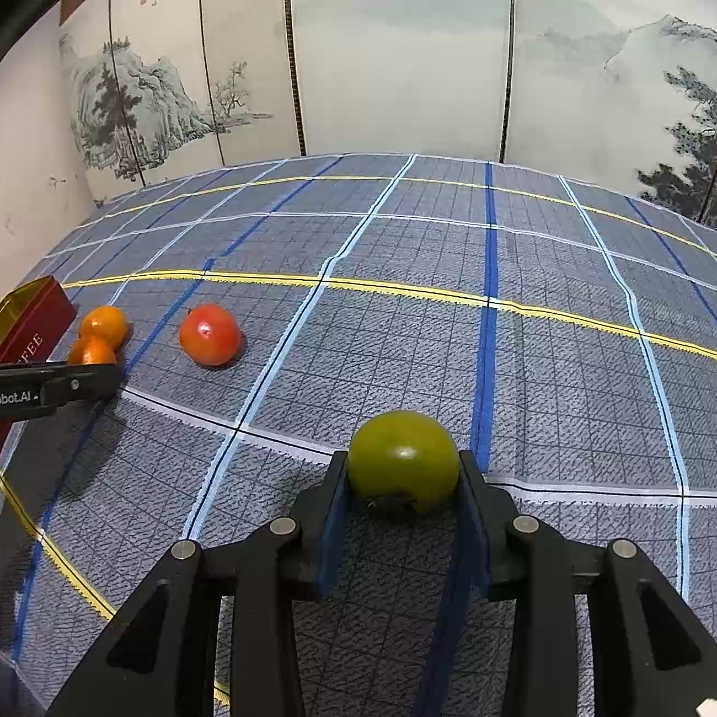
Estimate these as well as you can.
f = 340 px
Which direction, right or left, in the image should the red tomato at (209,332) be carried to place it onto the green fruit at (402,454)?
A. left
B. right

B.

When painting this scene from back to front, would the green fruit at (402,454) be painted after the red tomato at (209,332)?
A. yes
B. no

A.

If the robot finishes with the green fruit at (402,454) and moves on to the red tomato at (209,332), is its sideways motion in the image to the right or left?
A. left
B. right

A.

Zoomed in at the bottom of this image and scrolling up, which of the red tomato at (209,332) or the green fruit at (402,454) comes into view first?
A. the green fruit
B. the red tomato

A.

